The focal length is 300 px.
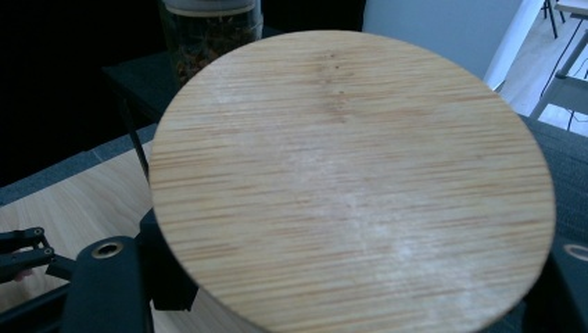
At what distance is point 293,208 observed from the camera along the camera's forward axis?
0.206ft

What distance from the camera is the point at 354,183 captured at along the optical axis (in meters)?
0.066

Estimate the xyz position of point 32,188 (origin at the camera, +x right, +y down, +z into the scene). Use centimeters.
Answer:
(-104.9, 8.9, 120.3)

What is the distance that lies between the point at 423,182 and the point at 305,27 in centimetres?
166.4

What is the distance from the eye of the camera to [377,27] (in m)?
1.695

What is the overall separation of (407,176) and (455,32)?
1.711 meters

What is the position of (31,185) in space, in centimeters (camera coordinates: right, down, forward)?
(-106.5, 7.8, 121.6)

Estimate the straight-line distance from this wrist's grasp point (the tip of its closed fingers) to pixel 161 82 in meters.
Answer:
0.203

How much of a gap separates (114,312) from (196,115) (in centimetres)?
4.5

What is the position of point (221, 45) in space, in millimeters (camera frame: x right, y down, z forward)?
(-45, -76, 190)

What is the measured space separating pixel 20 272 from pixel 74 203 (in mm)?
196

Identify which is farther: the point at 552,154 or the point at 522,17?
the point at 522,17

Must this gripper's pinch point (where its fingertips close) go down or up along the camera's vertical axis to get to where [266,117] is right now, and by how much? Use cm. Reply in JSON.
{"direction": "up", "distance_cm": 1.9}

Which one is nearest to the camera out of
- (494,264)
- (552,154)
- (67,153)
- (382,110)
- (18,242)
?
(494,264)

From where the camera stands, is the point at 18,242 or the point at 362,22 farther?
the point at 362,22

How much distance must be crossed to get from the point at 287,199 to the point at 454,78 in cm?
6.1

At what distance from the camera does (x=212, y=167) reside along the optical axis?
2.66 inches

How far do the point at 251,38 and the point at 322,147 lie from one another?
0.154m

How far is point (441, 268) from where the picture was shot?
2.25 inches

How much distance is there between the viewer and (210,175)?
0.066 metres

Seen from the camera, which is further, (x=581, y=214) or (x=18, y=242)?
(x=18, y=242)

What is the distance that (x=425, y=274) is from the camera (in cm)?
5.7

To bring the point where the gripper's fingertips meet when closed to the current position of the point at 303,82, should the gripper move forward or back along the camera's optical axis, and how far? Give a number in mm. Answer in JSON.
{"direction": "back", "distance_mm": 29}

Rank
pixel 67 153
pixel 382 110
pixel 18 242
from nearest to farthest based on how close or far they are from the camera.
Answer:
pixel 382 110
pixel 18 242
pixel 67 153

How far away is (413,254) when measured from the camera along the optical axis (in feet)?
0.191

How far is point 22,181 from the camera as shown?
1.237m

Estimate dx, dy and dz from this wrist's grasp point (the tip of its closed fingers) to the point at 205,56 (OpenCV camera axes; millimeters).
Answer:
(-65, -77, 79)
